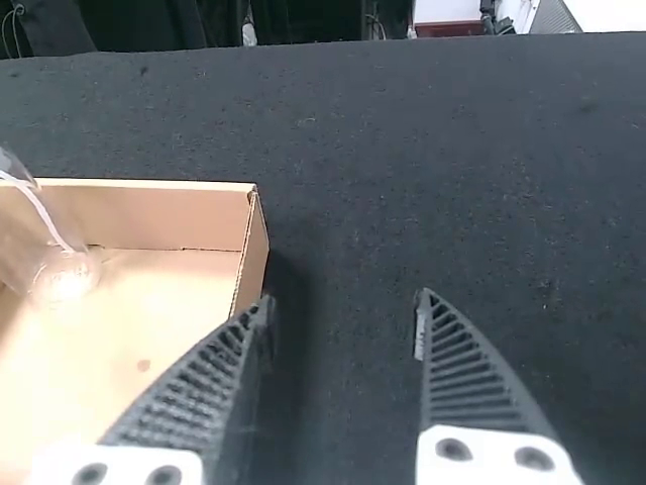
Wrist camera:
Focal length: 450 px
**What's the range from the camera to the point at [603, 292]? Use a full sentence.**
Looking through the camera, the point at [603, 292] is about 9.8 in away.

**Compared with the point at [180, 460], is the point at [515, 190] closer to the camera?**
No.

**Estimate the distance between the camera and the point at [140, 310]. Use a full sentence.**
From where the picture was taken, the point at [140, 310] is about 9.9 in away.

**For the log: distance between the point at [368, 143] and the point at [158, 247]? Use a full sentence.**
The point at [368, 143] and the point at [158, 247] are 6.2 in apart.

